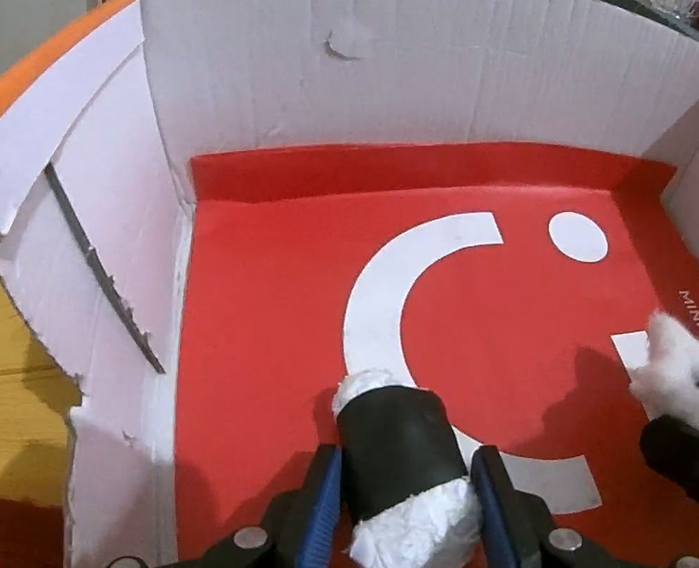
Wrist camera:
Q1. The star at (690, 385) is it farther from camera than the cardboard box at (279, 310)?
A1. No

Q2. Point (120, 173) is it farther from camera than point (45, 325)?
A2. Yes

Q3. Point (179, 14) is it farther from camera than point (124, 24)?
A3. Yes

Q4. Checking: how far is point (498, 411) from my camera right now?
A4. Its depth is about 13.6 centimeters.

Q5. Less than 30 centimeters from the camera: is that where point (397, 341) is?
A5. Yes

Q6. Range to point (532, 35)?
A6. Roughly 15.0 centimeters from the viewpoint.

